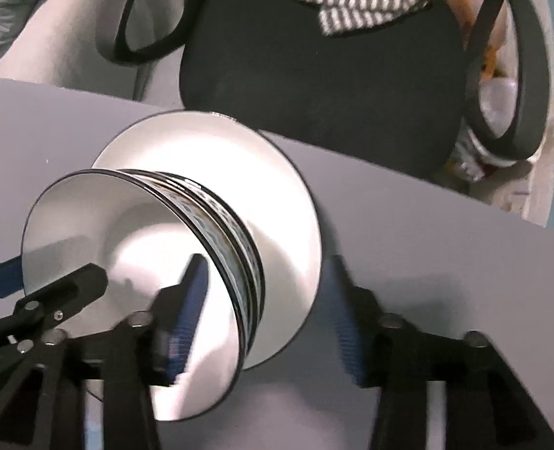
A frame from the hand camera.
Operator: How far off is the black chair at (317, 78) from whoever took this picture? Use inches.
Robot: The camera is 15.7 inches from the black chair at (317, 78).
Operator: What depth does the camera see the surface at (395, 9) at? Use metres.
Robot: Approximately 0.346 metres.
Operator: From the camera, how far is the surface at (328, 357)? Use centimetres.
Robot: 21.9 centimetres.
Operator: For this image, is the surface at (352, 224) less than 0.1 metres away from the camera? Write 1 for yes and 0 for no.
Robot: 0
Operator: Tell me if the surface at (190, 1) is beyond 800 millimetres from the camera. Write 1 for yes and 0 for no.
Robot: 0
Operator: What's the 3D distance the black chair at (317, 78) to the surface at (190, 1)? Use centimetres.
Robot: I get 26.4 centimetres.
